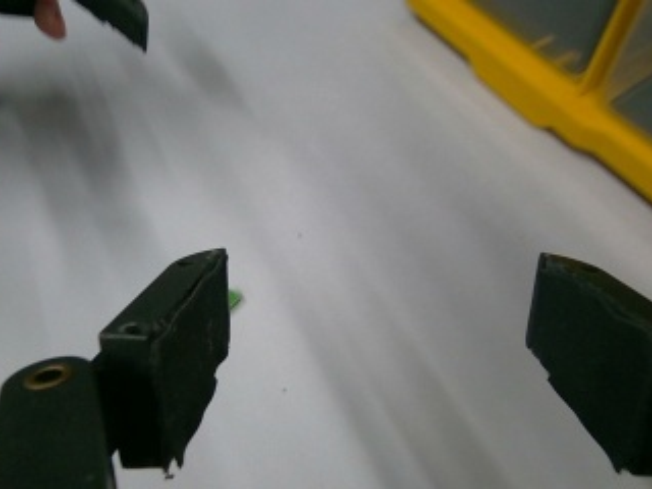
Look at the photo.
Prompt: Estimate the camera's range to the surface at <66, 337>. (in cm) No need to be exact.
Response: Approx. 21 centimeters.

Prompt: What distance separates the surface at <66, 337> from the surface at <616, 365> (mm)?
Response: Approx. 221 millimeters.

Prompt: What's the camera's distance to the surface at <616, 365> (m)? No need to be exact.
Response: Approx. 0.07 meters.

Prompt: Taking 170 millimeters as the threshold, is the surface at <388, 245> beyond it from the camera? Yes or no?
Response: Yes.

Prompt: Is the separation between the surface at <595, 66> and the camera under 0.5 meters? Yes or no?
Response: Yes.

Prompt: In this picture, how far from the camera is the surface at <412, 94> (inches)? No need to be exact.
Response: Approx. 10 inches.

